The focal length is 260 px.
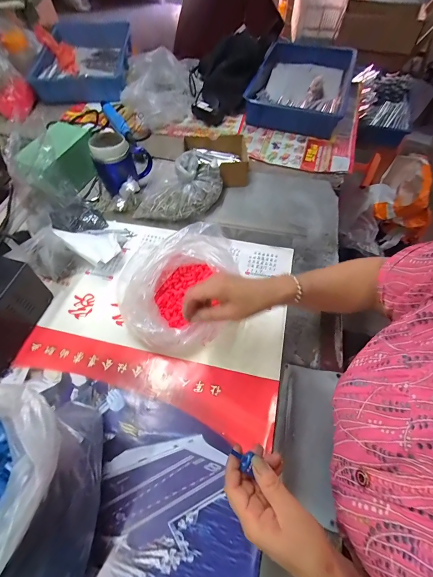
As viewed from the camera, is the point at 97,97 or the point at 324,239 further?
the point at 97,97

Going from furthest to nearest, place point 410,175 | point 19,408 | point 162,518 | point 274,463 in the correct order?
point 410,175 → point 162,518 → point 274,463 → point 19,408

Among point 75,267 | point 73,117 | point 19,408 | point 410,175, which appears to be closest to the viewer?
point 19,408

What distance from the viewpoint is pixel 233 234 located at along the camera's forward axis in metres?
0.610

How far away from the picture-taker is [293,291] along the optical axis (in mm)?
367

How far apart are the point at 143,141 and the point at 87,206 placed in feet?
1.151

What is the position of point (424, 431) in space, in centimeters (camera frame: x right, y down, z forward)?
(17.4, 12.0, 22.1)

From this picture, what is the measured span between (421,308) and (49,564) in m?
0.444

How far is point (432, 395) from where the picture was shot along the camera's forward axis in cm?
22.3

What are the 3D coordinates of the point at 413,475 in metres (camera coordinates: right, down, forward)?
(0.171, 0.163, 0.229)

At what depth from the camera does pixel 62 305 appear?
51.2 centimetres

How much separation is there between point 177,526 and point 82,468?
156mm

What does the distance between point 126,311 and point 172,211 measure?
0.877 feet

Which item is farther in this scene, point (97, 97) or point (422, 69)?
point (422, 69)

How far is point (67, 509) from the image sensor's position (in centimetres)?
27.4

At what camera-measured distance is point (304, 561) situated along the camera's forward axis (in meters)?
0.242

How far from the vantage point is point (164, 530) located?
1.140 feet

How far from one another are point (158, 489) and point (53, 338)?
1.013ft

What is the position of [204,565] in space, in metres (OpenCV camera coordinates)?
(-0.015, 0.345, 0.329)

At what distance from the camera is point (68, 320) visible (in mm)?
499

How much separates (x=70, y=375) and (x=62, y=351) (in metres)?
0.050

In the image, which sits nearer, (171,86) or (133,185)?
(133,185)

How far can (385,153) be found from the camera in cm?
109.3
